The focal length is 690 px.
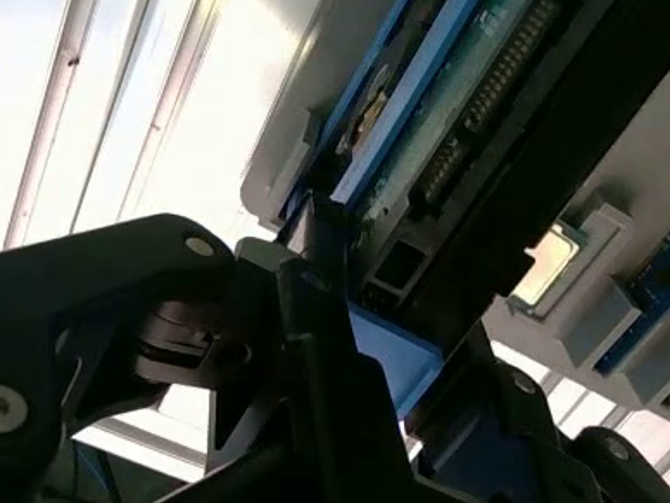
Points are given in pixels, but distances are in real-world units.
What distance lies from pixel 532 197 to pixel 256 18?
15.9 centimetres

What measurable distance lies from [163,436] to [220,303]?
0.803ft

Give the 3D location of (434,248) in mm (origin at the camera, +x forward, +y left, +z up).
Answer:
(128, -19, 0)

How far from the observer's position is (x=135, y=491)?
1.320 metres

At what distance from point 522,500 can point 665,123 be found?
19.8 cm

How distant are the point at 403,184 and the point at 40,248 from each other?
0.069m

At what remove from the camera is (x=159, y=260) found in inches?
4.10

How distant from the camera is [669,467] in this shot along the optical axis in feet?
1.093

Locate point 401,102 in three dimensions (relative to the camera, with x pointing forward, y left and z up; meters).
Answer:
(0.154, -0.015, 0.032)

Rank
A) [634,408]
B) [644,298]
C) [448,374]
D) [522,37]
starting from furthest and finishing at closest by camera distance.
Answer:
[634,408], [644,298], [448,374], [522,37]

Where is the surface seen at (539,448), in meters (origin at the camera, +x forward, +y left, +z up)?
(0.102, -0.031, -0.030)

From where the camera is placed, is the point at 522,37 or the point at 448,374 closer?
the point at 522,37

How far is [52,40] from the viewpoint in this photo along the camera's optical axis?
0.832 ft

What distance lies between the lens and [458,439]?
0.123 m

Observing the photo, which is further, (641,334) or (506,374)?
(641,334)

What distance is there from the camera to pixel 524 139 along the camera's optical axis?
0.387 ft

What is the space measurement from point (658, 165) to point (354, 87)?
0.394 ft

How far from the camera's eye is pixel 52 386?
7.5cm

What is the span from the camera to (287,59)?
0.833 feet

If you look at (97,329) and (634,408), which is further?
(634,408)

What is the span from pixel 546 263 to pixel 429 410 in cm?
14.6

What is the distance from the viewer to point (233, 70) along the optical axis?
0.841 feet

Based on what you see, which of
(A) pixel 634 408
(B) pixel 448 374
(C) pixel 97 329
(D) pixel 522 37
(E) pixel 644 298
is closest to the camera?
(C) pixel 97 329
